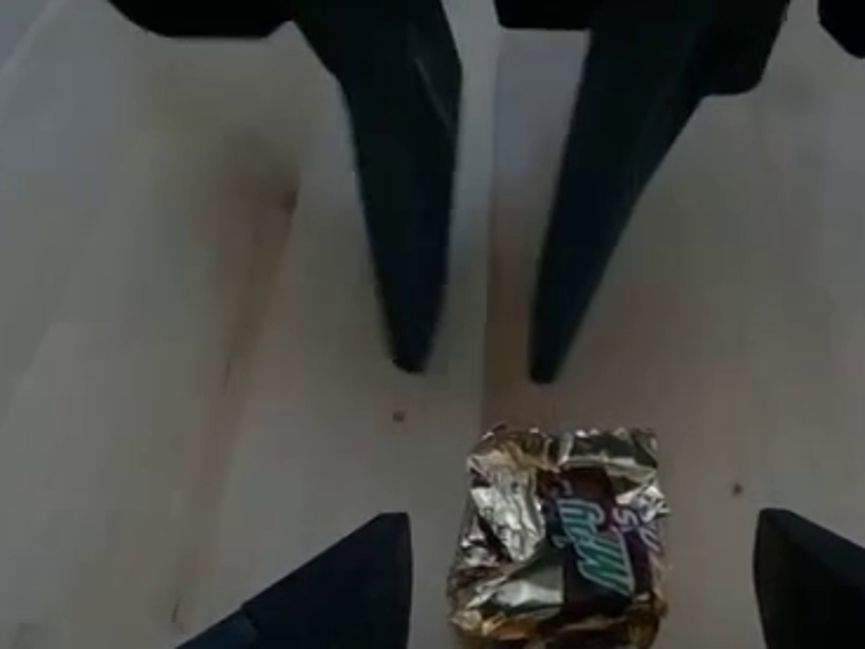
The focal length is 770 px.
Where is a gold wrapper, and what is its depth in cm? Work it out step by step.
Location: (558, 574)
Opposite edges: (459, 549), (661, 549)
Span in the image = 661 - 459 = 202 px
True span ≈ 3.0 cm
Distance from the camera = focal length · true span / span in the image = 770 · 3.0 / 202 = 11.4 cm
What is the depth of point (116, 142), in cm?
19.3
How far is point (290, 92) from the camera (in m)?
0.205
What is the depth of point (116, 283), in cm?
16.6
